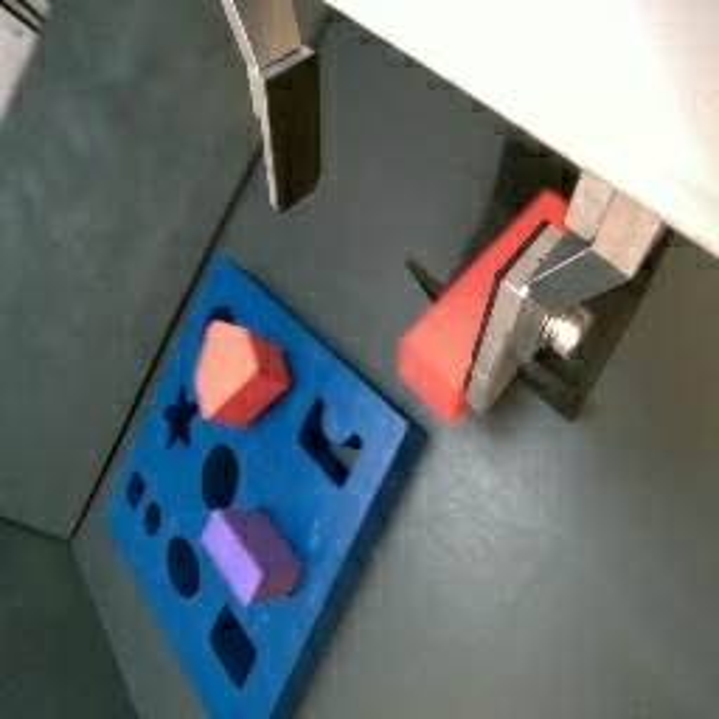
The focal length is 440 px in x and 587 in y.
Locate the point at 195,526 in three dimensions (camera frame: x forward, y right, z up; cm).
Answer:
(37.6, -13.4, -10.6)

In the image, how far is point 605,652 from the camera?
274mm

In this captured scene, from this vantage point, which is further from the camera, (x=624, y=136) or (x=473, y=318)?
(x=473, y=318)

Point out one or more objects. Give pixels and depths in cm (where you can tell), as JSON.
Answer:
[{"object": "board", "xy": [276, 478], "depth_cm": 34.7}, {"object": "fixture", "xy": [560, 369]}]

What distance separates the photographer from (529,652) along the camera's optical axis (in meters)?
0.293

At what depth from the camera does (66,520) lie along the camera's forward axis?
512 millimetres

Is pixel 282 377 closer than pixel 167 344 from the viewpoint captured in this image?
Yes

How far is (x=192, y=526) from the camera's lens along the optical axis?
37.7 centimetres

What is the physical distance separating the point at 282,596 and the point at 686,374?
11.75 inches

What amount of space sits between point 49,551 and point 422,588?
43.7 centimetres

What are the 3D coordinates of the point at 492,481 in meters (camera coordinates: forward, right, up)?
(0.321, 0.104, -0.065)

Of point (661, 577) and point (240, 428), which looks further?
point (240, 428)

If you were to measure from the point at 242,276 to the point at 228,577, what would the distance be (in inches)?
7.75

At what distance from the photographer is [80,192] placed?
445mm

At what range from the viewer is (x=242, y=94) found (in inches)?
18.05

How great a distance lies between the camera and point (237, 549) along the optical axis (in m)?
0.291

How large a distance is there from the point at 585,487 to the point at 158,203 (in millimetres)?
443

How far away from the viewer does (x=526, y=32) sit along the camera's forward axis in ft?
0.218
